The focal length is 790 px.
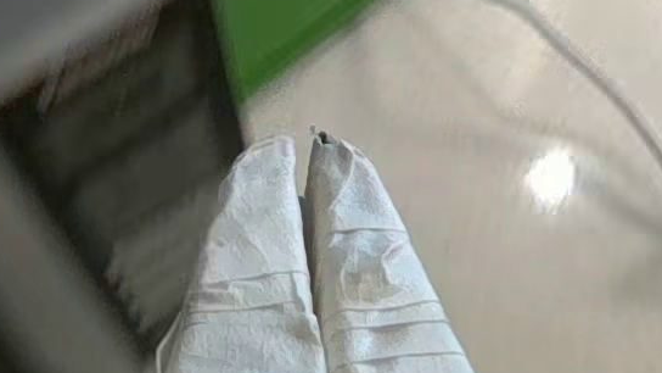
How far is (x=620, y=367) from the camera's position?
1.566 feet

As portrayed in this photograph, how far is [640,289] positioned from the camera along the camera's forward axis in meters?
0.500

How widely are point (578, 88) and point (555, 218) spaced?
0.104 meters

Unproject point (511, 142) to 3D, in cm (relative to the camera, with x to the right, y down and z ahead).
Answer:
(11.8, -3.0, 55.3)

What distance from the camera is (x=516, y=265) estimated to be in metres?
0.509

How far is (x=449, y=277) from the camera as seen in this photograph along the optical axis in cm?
50.5

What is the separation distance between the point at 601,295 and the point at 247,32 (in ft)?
1.029

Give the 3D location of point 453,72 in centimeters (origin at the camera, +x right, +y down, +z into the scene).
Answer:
(8.4, -8.1, 58.1)

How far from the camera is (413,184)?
538 mm

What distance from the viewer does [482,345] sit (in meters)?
0.484

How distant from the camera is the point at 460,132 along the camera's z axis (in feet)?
1.827

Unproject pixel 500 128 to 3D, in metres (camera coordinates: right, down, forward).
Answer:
(0.112, -0.039, 0.558)

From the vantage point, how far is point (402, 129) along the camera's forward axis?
559mm

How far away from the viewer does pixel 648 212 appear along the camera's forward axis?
525 millimetres
